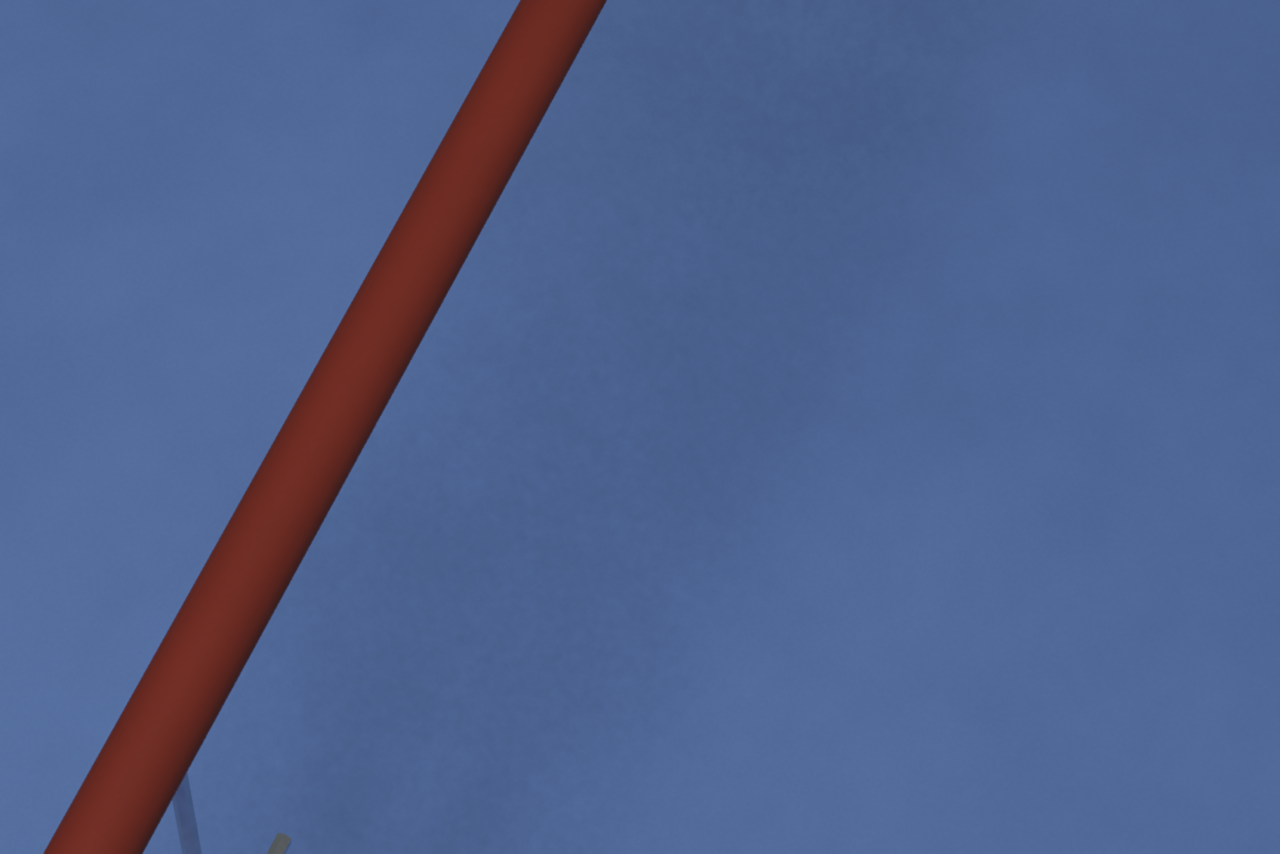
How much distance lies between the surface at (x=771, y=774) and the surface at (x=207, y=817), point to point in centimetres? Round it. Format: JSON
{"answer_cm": 12}
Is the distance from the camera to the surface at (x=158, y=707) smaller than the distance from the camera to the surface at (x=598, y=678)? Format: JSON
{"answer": true}
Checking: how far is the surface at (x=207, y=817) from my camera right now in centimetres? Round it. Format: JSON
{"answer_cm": 73}
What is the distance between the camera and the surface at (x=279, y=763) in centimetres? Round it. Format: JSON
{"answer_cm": 73}
